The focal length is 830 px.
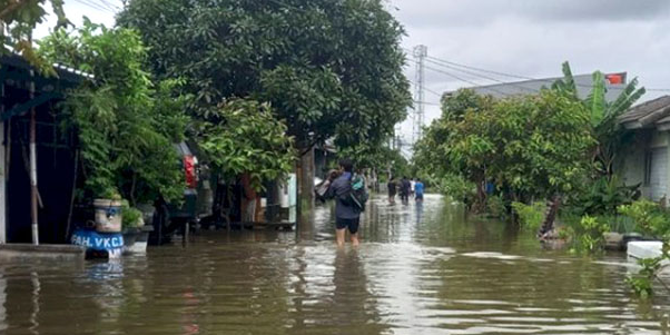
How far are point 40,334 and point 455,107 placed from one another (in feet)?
77.2

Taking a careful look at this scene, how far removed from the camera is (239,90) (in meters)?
21.8

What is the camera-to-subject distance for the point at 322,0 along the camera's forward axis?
22.5m

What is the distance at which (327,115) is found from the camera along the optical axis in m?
21.9

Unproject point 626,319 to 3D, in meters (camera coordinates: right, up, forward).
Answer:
(2.75, -1.44, 7.68)

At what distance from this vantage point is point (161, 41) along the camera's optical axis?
21470mm

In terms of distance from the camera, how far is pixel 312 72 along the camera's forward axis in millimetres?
21545

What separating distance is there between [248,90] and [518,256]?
406 inches

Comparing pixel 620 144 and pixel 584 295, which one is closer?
pixel 584 295

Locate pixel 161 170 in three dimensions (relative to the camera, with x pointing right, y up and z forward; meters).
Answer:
(-2.96, -0.06, 14.34)

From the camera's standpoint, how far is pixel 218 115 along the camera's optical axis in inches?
805

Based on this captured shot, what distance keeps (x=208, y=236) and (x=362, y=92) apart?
21.8 feet

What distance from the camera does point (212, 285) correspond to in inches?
390

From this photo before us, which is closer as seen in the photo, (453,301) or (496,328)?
(496,328)

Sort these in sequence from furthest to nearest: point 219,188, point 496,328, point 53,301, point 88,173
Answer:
point 219,188 > point 88,173 > point 53,301 > point 496,328

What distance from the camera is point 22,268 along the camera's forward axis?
1123 centimetres

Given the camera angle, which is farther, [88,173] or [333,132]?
[333,132]

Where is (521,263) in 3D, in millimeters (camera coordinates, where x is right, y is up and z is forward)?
(2859, -1468, 12532)

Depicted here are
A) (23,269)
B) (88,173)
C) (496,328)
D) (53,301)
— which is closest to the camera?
(496,328)

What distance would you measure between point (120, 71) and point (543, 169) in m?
13.7

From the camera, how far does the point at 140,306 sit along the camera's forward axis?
8.31m

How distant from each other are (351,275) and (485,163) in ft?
49.9

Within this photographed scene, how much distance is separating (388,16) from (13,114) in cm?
1314
